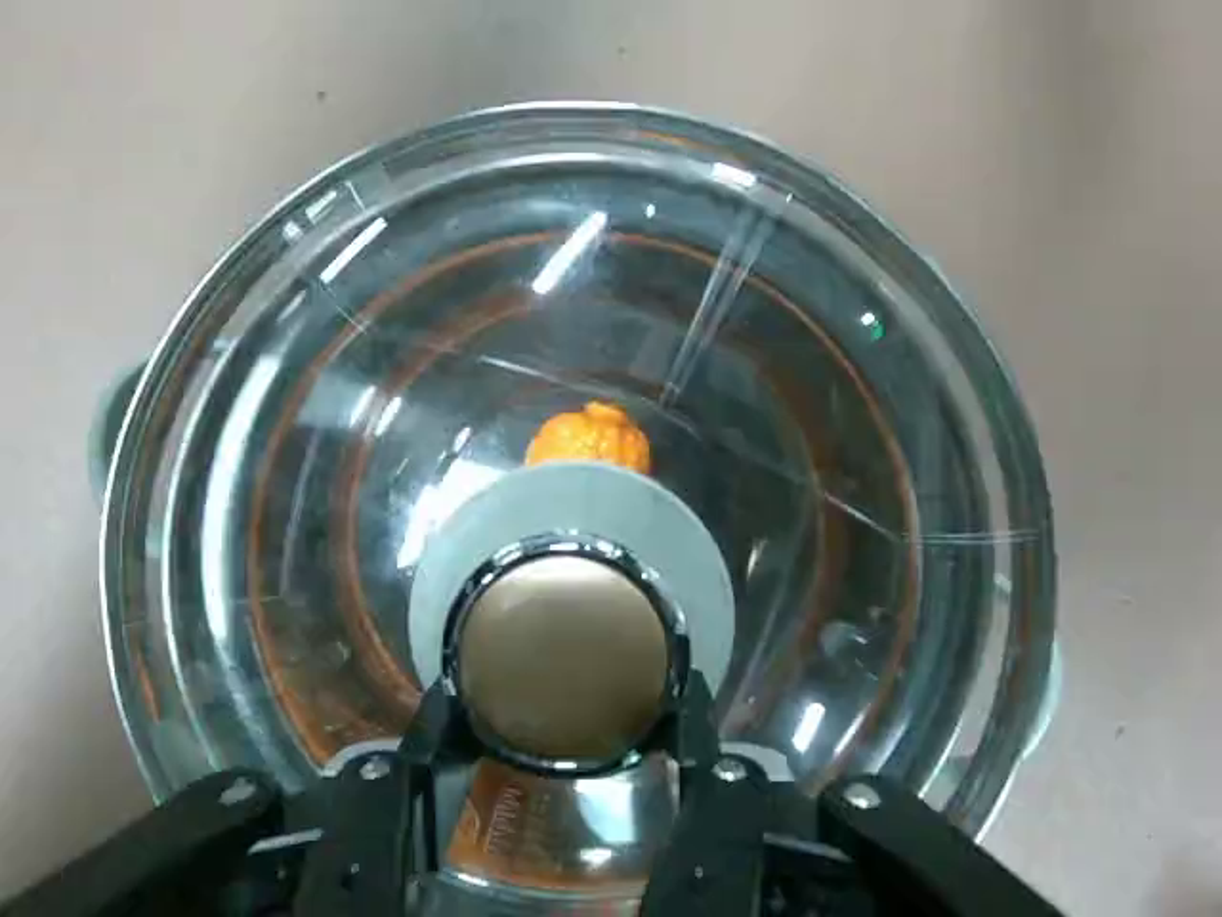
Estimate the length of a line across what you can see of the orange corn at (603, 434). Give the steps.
Physical size ~ 3.4 cm
Edges: (537, 430), (646, 438)
Size in the image = sqrt((646 - 537)**2 + (438 - 430)**2) = 109 px
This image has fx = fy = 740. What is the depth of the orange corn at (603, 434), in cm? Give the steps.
Depth = focal length * physical size / size in the image = 740 * 3.4 / 109 = 23.1 cm
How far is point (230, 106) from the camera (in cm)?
33.7
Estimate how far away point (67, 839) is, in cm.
34.1
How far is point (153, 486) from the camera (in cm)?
18.5
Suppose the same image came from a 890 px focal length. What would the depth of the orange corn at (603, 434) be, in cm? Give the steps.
Depth = focal length * physical size / size in the image = 890 * 3.4 / 109 = 27.8 cm
